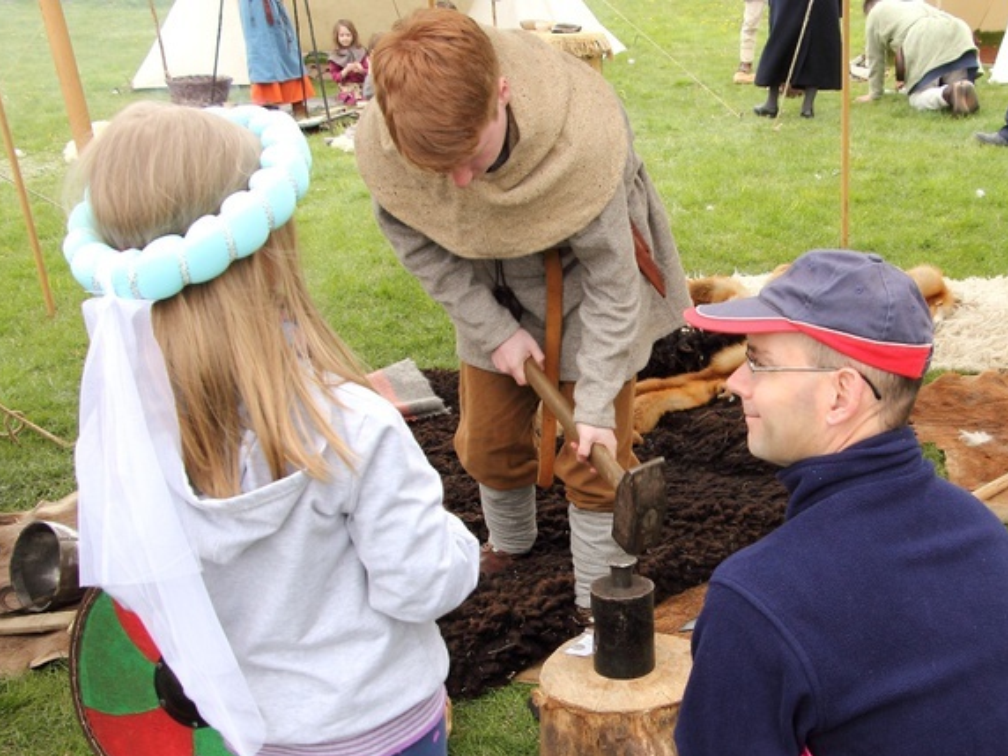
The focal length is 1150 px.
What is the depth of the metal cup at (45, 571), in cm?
240.2
